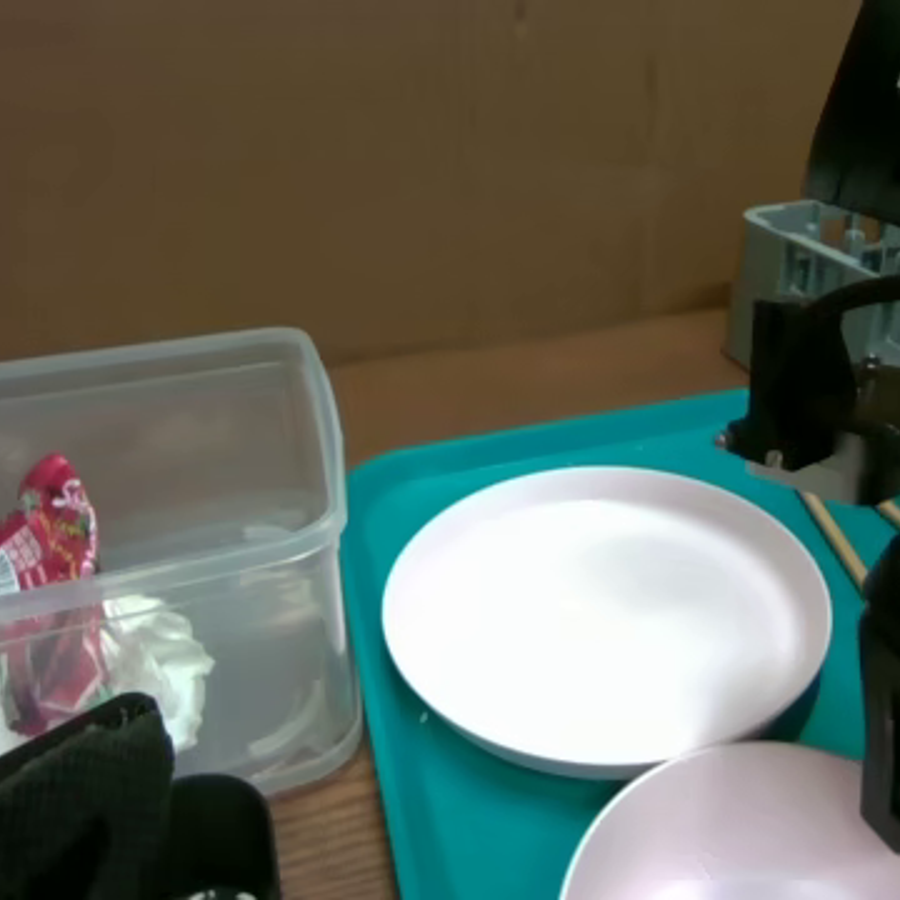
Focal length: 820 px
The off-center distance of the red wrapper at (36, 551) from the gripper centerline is 8.6in left.
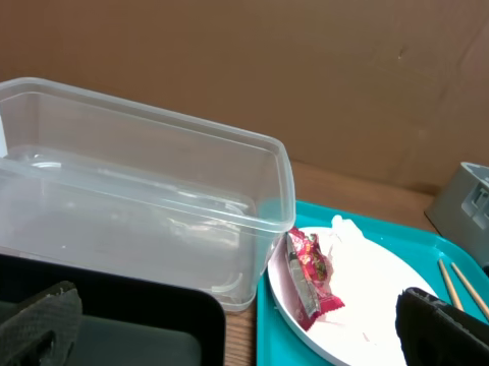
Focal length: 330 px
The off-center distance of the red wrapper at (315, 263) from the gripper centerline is 2.8in right.
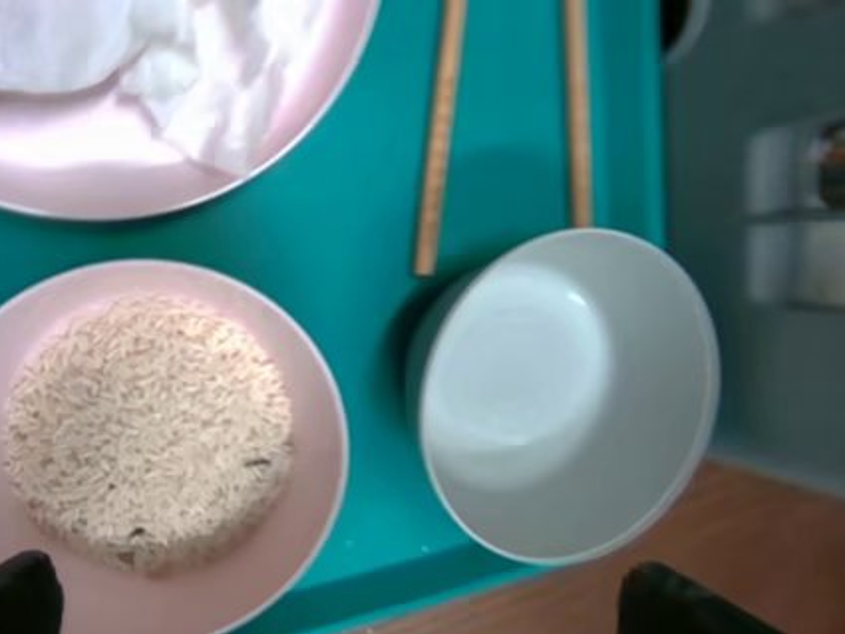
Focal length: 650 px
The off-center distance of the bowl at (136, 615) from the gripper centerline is 2.7in left.
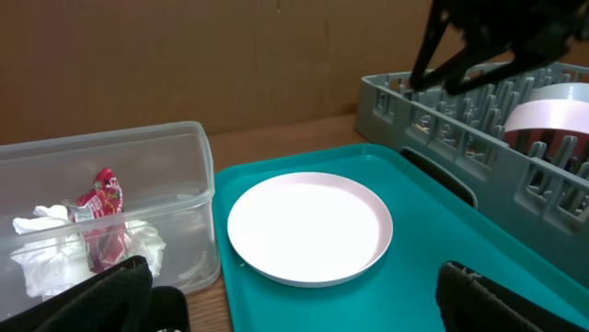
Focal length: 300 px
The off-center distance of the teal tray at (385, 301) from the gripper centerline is 3.3in right.
